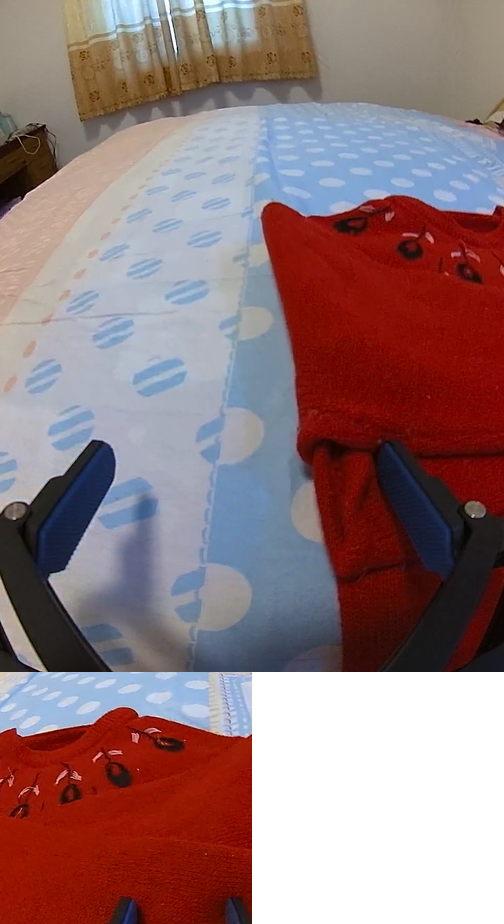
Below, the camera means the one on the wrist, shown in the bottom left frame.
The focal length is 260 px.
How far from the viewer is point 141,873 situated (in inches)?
4.77

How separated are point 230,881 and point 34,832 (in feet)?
0.413

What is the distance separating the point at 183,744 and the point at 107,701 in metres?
0.147

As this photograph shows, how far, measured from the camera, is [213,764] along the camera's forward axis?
0.587 feet

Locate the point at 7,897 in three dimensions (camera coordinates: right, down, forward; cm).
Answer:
(-7.3, 5.5, 13.9)

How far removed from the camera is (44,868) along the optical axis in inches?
5.67

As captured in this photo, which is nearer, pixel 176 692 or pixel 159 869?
pixel 159 869

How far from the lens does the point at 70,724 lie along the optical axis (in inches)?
11.61

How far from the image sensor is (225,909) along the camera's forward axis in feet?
0.323

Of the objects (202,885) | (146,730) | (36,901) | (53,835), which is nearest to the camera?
(202,885)

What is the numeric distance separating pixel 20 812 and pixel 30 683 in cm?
38.2

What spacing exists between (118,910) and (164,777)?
0.111 meters

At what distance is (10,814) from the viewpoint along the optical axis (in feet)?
0.686

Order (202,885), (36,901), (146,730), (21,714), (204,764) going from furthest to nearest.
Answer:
(21,714) → (146,730) → (204,764) → (36,901) → (202,885)

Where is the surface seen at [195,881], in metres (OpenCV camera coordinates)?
(0.030, 0.037, 0.109)

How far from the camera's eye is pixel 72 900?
0.125m

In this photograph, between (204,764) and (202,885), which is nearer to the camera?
(202,885)

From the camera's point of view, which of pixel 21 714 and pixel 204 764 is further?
pixel 21 714

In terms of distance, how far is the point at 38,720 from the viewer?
33.2 centimetres

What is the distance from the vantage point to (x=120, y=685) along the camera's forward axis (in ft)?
1.143

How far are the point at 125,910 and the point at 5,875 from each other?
0.301 feet

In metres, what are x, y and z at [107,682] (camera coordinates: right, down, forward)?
(-0.034, -0.172, 0.369)

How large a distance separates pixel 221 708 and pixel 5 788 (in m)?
0.232
